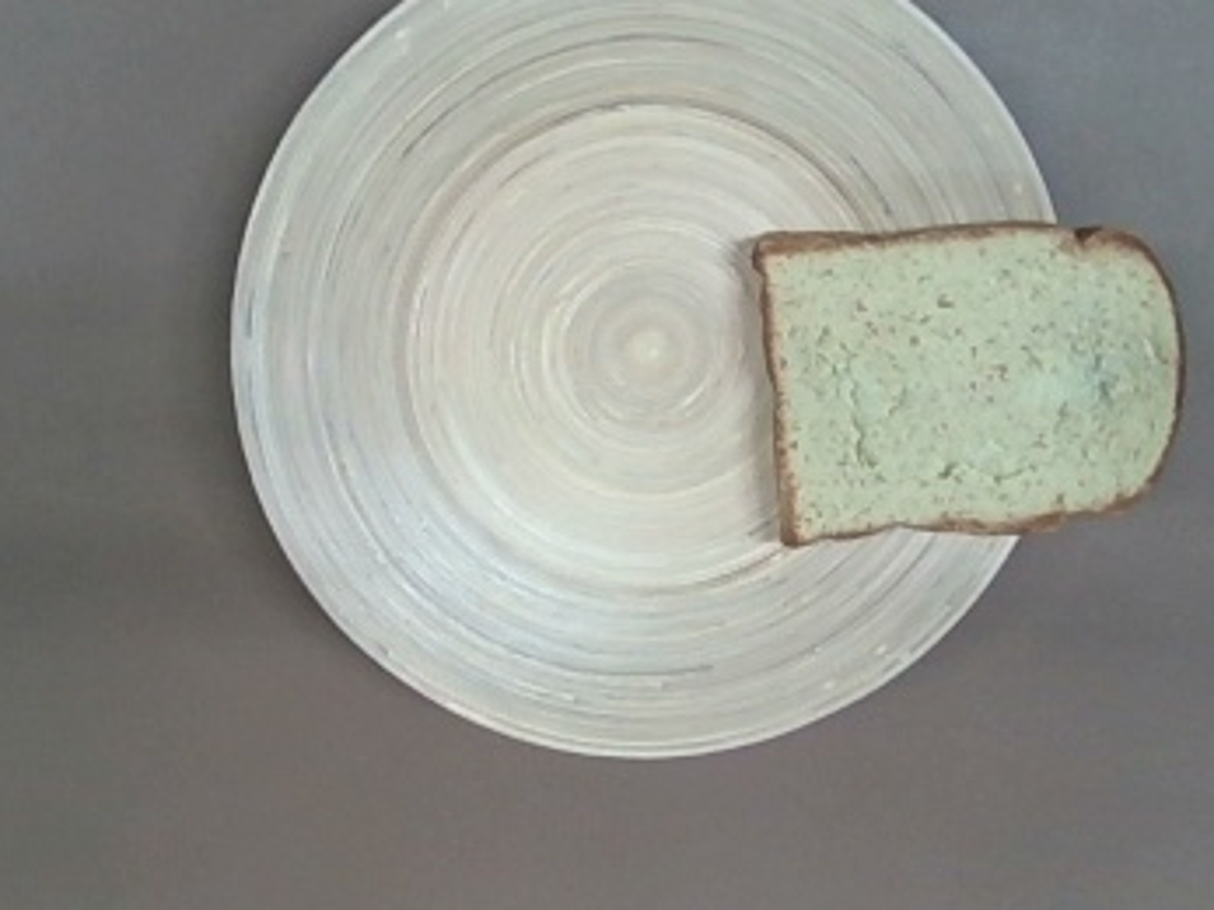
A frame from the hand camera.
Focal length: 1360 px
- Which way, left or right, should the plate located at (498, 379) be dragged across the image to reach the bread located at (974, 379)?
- right
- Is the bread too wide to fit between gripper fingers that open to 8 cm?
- yes
